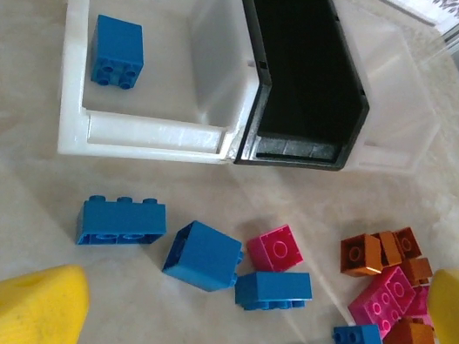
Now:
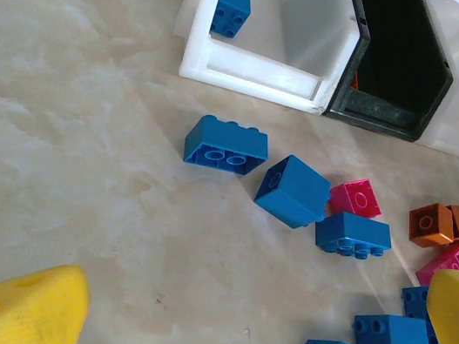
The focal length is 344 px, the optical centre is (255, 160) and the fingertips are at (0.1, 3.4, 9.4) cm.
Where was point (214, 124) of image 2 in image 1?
[101, 207]
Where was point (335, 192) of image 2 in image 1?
[252, 246]
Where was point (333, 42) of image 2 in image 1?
[234, 89]
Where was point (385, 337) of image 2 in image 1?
out of view
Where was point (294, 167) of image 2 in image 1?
[198, 235]
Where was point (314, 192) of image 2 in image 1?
[223, 257]
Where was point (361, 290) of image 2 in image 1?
[288, 341]
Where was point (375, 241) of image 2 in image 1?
[294, 295]
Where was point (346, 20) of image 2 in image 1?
[244, 67]
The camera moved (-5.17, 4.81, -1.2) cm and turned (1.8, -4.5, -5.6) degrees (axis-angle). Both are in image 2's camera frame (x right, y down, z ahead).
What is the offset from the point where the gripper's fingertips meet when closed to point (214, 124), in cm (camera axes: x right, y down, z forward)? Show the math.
Match in image 1: (101, 207)
Lens distortion: small
With the camera's turn undone = (101, 207) rotated by (-1.8, 4.5, 5.6) degrees = (128, 203)
Disparity in x = 128 - 214 = -86 px
Pixels from centre = 128 - 255 = -127 px
Depth = (focal length × move right - pixels from centre × move ahead) / disparity = (344 × (-5.17) - (-127) × (-1.2)) / (-86) = (-1778.48 - 152.4) / (-86) = -1930.88 / (-86) = 22.5 cm
Right of the camera = (x - centre x) × depth / focal length = (214 - 255) × 22.5 / 344 = -2.7 cm
Down from the camera = (y - centre y) × depth / focal length = (124 - 160) × 22.5 / 344 = -2.4 cm
Offset = (right, down, depth) - fingertips = (-2.7, -2.4, 22.5) - (0.1, 3.4, 9.4) = (-2.8, -5.8, 13.1) cm
Between the fingers? no
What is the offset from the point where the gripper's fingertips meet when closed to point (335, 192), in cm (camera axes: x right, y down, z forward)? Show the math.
Match in image 1: (252, 246)
Lens distortion: small
With the camera's turn undone = (252, 246) rotated by (-1.8, 4.5, 5.6) degrees = (270, 258)
Disparity in y = 258 - 192 = 66 px
Pixels from centre = 258 - 160 = 98 px
Depth = (focal length × move down - pixels from centre × move ahead) / disparity = (344 × 4.81 - 98 × (-1.2)) / 66 = (1654.64 - (-117.6)) / 66 = 1772.24 / 66 = 26.9 cm
Right of the camera = (x - centre x) × depth / focal length = (335 - 255) × 26.9 / 344 = 6.3 cm
Down from the camera = (y - centre y) × depth / focal length = (192 - 160) × 26.9 / 344 = 2.5 cm
Offset = (right, down, depth) - fingertips = (6.3, 2.5, 26.9) - (0.1, 3.4, 9.4) = (6.2, -0.9, 17.5) cm
Between the fingers? no
